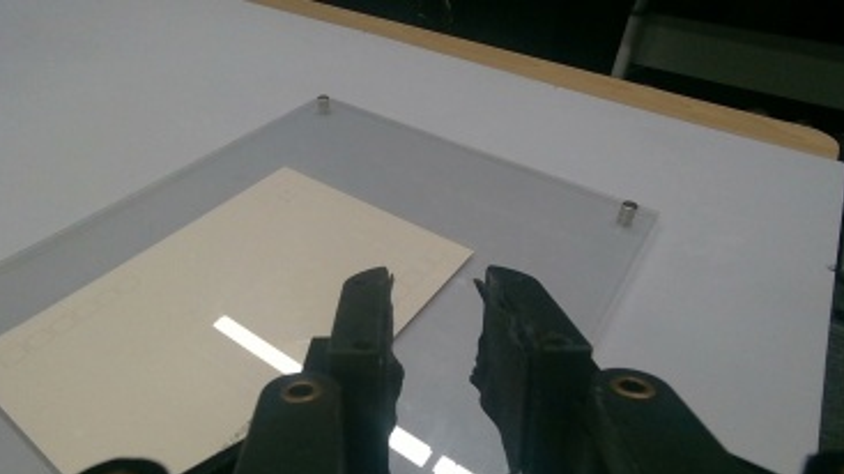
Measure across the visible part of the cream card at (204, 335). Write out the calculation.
Real span ≈ 19.0 cm
Edge pixels: (33, 438), (401, 219)
Span in the image = √((401 − 33)² + (438 − 219)²) = 428 px
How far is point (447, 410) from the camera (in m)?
0.194
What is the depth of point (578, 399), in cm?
7.3
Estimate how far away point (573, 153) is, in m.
0.337
